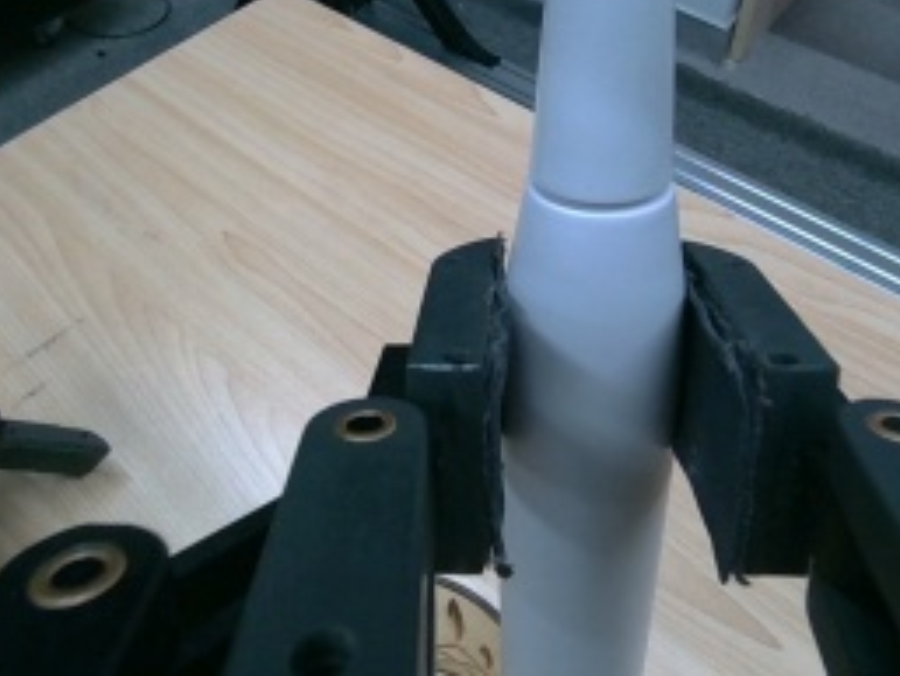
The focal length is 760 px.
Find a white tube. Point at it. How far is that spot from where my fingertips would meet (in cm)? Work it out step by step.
Where the fingertips would meet: pixel (580, 299), depth ≈ 11.2 cm
White tube: pixel (597, 253), depth ≈ 8.3 cm
Forward = object depth - fingertip depth = 8.3 - 11.2 = -2.9 cm
Right of the fingertips ≈ 0.0 cm
Down from the fingertips ≈ -0.7 cm
Straight-line distance = √(forward² + right² + down²) = √((-2.9)² + 0.0² + (-0.7)²) = 3.0 cm
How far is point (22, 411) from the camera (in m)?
0.340
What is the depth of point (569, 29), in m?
0.079
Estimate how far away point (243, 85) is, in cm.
48.4
